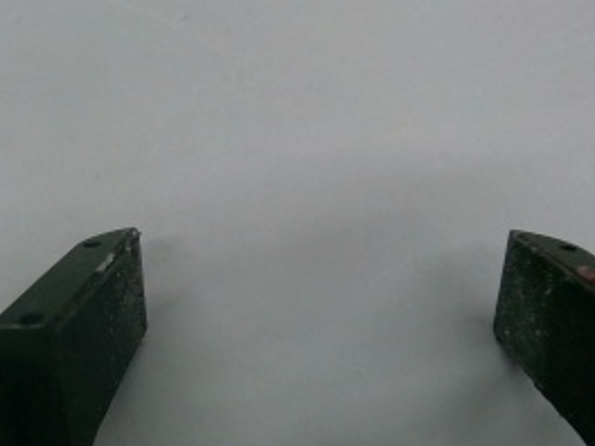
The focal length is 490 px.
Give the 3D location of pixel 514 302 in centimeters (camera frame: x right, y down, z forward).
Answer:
(3.9, 1.5, 9.1)

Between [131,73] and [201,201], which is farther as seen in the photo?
[131,73]

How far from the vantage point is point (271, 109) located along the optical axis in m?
0.14

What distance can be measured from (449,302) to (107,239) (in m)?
0.08

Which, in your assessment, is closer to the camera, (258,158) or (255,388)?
(255,388)

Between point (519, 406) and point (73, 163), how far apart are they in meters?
0.12

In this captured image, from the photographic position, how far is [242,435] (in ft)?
0.33

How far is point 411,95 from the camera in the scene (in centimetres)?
14.4

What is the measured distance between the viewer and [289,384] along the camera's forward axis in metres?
0.10

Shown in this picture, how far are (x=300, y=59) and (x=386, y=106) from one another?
0.03 m

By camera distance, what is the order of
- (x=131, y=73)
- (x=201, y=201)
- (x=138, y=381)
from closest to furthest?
(x=138, y=381), (x=201, y=201), (x=131, y=73)

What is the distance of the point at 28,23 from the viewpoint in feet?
0.51

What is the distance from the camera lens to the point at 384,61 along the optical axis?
0.15 metres

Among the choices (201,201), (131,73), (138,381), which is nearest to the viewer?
(138,381)

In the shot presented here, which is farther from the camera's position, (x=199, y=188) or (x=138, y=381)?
(x=199, y=188)

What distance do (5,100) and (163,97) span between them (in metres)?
0.05

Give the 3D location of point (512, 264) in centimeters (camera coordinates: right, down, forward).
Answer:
(3.9, 0.8, 9.1)

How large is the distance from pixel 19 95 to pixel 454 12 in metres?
0.14

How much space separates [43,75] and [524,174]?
14.0 centimetres

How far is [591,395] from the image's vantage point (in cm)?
7.3

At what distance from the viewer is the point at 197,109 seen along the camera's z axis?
5.49 inches

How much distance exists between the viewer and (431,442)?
100mm

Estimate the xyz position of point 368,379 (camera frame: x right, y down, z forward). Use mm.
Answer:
(15, 34, 106)
